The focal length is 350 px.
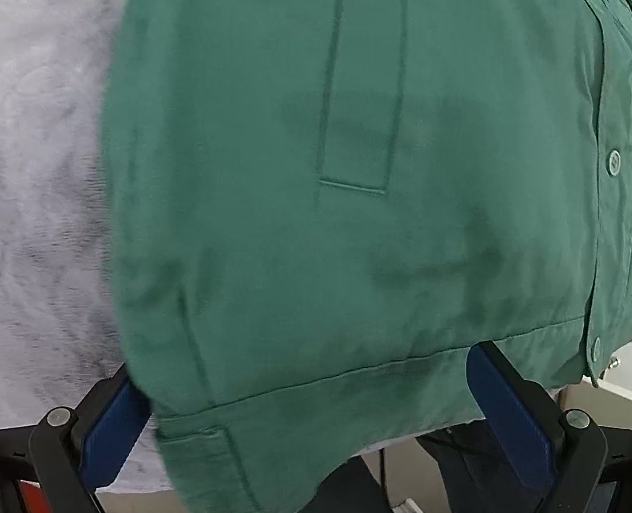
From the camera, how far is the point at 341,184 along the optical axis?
0.364ft

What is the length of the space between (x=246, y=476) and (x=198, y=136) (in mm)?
113

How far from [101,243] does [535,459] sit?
0.145m

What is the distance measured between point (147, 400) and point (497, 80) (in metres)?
0.180

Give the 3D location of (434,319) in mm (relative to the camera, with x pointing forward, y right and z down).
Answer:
(128, 45, 24)

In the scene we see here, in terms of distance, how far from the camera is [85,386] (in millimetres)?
112

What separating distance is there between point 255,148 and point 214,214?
2.3 centimetres

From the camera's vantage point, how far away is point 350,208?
0.369 ft

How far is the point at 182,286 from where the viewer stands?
0.098 metres

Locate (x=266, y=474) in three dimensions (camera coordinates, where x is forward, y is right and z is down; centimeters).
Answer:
(10.9, -1.7, 7.8)

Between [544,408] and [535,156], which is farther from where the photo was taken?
[535,156]

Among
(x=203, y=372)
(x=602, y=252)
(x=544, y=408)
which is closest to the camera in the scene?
(x=544, y=408)

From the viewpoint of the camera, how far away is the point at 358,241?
114mm

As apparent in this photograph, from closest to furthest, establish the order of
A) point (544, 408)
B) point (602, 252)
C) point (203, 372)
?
1. point (544, 408)
2. point (203, 372)
3. point (602, 252)

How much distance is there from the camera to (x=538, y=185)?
0.135 meters

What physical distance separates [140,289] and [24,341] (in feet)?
0.225

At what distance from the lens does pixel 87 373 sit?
0.111 meters

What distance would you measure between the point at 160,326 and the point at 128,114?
0.065m

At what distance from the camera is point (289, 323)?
0.108 meters

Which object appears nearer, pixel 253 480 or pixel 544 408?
pixel 544 408

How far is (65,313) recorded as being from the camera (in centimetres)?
10.6

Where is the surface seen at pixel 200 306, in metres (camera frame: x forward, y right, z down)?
(0.100, -0.034, 0.015)

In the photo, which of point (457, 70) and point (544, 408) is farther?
point (457, 70)
